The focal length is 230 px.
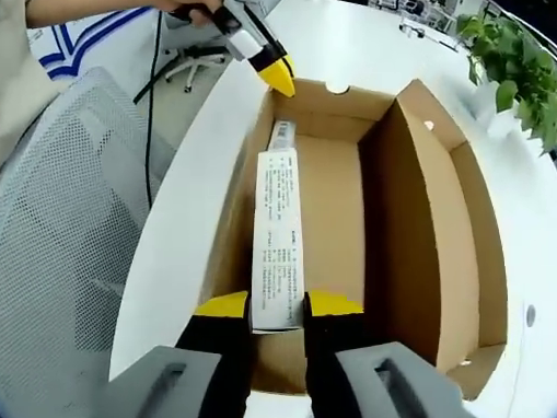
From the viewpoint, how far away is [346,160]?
288mm

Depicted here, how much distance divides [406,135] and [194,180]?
249 mm

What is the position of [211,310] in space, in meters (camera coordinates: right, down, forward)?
(-0.029, 0.045, 0.093)

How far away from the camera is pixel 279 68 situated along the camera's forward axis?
20.8 centimetres

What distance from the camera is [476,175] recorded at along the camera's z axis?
0.23m

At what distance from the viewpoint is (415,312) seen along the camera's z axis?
0.14 metres

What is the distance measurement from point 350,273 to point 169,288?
184mm

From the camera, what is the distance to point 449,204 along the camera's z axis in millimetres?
191

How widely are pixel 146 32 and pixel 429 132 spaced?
2117 mm

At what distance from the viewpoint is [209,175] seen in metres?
0.27

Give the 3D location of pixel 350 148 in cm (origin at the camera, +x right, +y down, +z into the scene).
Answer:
(9.9, -8.2, 29.8)

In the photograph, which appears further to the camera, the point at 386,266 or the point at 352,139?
the point at 352,139

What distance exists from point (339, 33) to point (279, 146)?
60.2cm

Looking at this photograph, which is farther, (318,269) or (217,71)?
(217,71)

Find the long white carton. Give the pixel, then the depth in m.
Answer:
(279,234), 0.131 m

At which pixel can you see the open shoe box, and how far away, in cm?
(426, 262), 15.0 cm

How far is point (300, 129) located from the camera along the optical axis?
294 mm

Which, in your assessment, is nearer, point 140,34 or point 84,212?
point 84,212

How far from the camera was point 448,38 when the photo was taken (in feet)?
2.70
